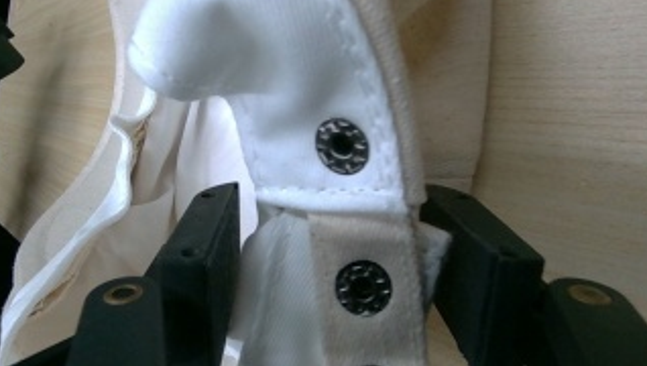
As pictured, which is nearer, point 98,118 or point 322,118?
point 322,118

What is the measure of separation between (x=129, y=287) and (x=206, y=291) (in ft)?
0.040

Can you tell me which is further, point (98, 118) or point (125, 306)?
point (98, 118)

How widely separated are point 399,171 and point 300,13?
27mm

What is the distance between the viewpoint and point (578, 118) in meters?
0.115

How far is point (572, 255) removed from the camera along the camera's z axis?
113 mm

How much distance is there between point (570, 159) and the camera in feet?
0.379

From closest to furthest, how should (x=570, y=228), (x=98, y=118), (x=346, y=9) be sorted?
(x=346, y=9) → (x=570, y=228) → (x=98, y=118)

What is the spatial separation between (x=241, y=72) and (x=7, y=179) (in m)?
0.484

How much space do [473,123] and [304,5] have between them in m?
0.069

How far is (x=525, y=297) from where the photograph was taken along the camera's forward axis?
0.234ft

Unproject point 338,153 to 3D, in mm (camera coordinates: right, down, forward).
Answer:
(2, -5, 75)

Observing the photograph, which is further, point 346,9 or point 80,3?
point 80,3

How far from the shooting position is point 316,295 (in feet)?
0.230

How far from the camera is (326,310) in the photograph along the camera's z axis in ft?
0.261

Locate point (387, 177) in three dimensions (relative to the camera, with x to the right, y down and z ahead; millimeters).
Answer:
(9, -1, 67)

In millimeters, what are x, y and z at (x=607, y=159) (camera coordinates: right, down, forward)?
(68, -6, 110)

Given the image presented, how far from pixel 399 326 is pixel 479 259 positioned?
1.7 cm

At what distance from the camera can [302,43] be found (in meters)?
0.066

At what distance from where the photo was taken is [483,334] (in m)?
0.074

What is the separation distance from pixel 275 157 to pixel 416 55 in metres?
0.078

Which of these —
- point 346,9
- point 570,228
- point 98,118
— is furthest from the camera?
point 98,118

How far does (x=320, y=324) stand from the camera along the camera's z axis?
0.239 ft
